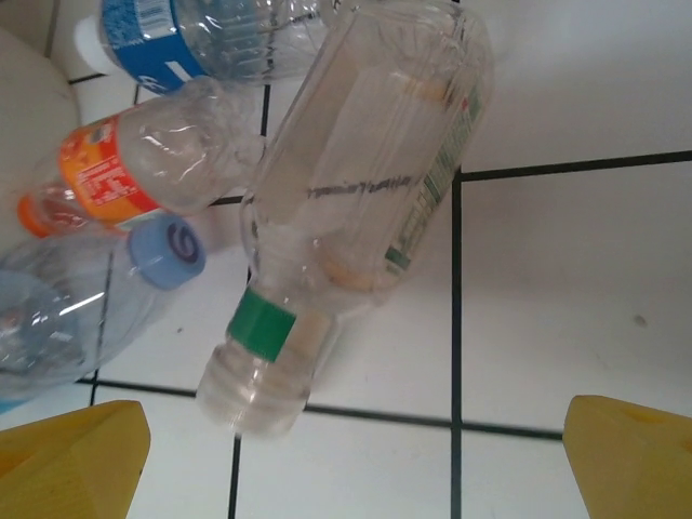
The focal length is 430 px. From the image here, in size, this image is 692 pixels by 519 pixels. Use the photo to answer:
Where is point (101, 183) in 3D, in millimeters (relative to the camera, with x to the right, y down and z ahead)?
(-109, -36, 189)

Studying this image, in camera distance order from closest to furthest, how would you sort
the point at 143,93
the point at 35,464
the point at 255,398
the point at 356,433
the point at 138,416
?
the point at 35,464, the point at 138,416, the point at 255,398, the point at 356,433, the point at 143,93

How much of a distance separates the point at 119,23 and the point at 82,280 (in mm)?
118

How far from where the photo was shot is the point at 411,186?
143 mm

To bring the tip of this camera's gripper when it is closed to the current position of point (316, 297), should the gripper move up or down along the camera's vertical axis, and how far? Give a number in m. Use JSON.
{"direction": "up", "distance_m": 0.023}

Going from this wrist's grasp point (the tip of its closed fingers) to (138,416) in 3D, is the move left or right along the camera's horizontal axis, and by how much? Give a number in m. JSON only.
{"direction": "left", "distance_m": 0.046}

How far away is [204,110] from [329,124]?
0.066m

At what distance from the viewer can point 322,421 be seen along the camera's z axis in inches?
7.22

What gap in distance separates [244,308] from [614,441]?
11.4 centimetres

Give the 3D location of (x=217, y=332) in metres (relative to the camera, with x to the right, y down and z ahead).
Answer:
(-0.064, 0.034, 0.212)

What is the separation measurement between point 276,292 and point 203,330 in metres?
0.085

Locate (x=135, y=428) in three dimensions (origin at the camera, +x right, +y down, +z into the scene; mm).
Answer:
(-44, 35, 89)

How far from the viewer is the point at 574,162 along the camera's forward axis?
164 millimetres

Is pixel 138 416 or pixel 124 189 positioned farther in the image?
pixel 124 189

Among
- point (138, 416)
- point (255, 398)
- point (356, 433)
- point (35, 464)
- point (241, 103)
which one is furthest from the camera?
point (241, 103)

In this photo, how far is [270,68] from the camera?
209 millimetres

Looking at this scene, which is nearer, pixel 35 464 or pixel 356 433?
pixel 35 464

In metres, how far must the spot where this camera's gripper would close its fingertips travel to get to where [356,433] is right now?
0.091

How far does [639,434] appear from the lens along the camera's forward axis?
71 millimetres

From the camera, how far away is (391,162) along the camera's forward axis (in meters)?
0.144

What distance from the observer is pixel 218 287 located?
0.713ft

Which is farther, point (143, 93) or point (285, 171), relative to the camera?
point (143, 93)

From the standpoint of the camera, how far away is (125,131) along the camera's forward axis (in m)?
0.179

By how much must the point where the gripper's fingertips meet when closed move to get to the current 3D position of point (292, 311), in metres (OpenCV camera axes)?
(-0.020, -0.018, 0.053)

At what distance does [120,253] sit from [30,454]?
0.133 m

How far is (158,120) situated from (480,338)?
0.525ft

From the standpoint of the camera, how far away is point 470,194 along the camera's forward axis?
0.177 meters
